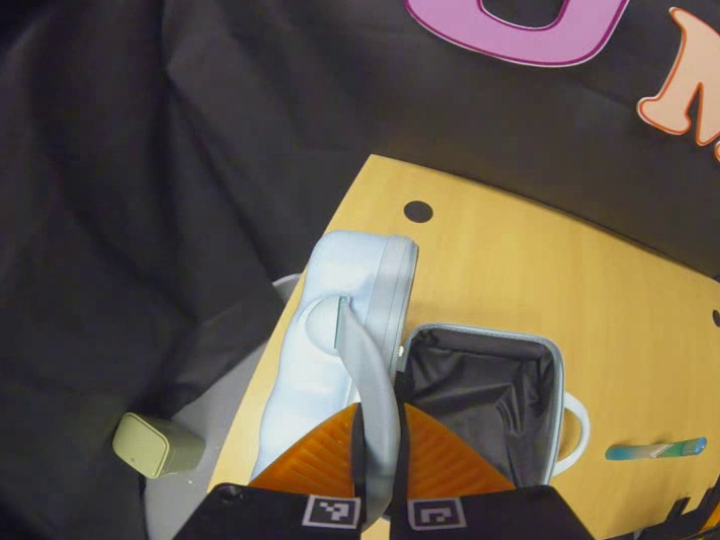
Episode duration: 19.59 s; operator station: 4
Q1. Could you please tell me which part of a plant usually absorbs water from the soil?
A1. The roots usually absorb water from the soil.

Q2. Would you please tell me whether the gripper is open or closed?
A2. The gripper is closed around a pale strap.

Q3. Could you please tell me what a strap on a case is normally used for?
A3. Carrying or holding it

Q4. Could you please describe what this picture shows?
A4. A gripper with orange fingers holds the strap of a pale blue case, which is beside an open container with a dark lining on a wooden surface, with dark fabric and colourful letters in the background.

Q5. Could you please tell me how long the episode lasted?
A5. The episode lasted 19.59 seconds.

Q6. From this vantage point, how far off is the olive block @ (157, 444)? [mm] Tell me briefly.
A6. Around 671mm.

